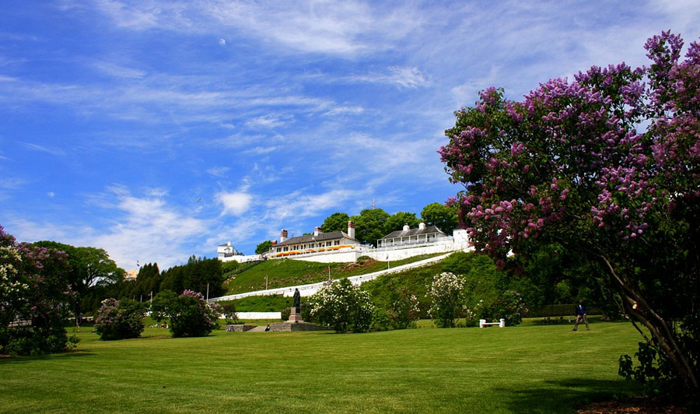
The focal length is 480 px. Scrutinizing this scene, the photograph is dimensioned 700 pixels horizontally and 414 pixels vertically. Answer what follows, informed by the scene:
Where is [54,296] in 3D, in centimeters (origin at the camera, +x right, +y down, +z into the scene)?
(-1223, 372, 1995)

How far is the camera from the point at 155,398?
821 cm

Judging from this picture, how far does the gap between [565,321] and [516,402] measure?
2657 centimetres

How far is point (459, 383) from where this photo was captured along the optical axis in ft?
31.4

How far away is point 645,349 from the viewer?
7520 mm

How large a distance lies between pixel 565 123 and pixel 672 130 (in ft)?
4.48

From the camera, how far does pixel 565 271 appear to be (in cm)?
850

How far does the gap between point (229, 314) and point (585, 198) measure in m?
47.3

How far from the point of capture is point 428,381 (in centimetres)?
988

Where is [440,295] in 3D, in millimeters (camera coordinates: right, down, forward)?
(6268, 6107, 33312)

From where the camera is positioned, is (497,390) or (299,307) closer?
(497,390)

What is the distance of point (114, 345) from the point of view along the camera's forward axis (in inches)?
912

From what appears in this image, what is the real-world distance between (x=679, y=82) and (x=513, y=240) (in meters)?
2.93

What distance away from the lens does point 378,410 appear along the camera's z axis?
7.16 m

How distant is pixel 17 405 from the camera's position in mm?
7727

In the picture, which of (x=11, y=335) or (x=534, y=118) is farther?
(x=11, y=335)

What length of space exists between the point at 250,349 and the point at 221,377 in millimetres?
9038

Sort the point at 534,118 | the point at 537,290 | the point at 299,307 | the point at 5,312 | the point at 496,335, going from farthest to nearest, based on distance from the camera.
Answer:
the point at 299,307
the point at 537,290
the point at 496,335
the point at 5,312
the point at 534,118

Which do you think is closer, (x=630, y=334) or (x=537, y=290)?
(x=630, y=334)

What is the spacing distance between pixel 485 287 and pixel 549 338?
23.4 metres

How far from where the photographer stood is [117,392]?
8.84m

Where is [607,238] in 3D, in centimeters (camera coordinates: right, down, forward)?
(367, 45, 688)

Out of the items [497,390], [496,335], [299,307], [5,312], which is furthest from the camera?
[299,307]
